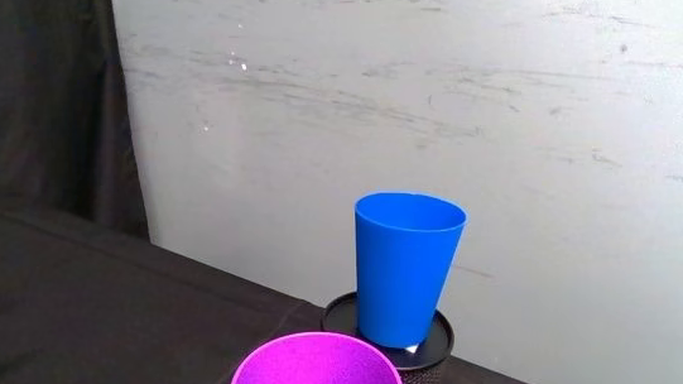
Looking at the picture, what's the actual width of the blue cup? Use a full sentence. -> The width of the blue cup is 51 mm.
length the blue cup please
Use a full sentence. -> Physically, the blue cup is about 97 mm in length.
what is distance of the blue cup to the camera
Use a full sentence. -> Relative to the camera, the blue cup sits at a depth of 262 mm.
